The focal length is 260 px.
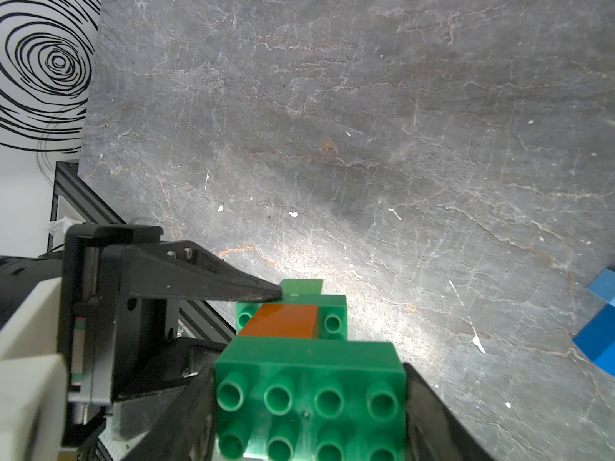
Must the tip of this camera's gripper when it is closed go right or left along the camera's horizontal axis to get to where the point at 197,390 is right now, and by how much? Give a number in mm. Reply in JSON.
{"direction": "left", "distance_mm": 34}

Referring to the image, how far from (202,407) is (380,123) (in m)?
0.254

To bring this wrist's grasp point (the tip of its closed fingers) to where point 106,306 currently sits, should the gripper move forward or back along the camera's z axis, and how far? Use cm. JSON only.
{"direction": "forward", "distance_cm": 2.2}

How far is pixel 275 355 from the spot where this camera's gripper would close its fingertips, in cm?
1.6

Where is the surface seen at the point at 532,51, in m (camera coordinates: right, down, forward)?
(0.175, -0.130, 0.199)

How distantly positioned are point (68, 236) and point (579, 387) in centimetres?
36.3

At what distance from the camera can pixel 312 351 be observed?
0.093m

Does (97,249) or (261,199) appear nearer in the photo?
(97,249)

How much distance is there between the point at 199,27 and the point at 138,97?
0.154m

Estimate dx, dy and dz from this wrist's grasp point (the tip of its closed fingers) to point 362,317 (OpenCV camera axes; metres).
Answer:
(0.061, 0.040, 0.191)

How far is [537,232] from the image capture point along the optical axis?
21.1cm

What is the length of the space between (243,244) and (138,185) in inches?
9.26

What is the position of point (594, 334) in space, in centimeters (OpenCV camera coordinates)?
(21.5, 7.2, 19.3)

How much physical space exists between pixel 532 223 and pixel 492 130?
79 millimetres

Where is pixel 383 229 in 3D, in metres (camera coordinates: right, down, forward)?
(0.078, -0.001, 0.266)

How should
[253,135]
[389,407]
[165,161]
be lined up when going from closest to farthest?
[389,407]
[253,135]
[165,161]

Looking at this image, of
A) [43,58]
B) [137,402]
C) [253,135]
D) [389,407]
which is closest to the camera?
[389,407]

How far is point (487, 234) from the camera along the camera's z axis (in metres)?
0.227

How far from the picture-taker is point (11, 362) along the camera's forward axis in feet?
0.245

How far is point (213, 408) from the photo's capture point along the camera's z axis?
86 mm

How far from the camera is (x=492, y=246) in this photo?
8.89 inches

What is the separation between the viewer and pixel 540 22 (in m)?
0.196

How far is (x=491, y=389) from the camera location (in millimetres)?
239

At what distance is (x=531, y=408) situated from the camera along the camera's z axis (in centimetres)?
22.7

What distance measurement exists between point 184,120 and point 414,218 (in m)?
0.337

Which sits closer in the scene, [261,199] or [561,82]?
[561,82]
